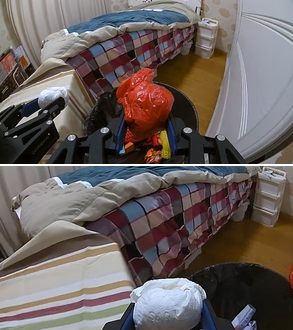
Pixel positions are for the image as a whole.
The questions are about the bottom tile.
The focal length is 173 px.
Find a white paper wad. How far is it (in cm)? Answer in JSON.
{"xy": [166, 310], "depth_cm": 9.8}
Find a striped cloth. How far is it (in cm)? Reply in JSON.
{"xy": [40, 308], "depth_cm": 19.0}
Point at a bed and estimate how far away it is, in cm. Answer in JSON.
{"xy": [166, 193], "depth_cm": 58.7}
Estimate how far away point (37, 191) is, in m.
0.710
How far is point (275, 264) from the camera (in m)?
1.132
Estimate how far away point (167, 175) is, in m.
0.563
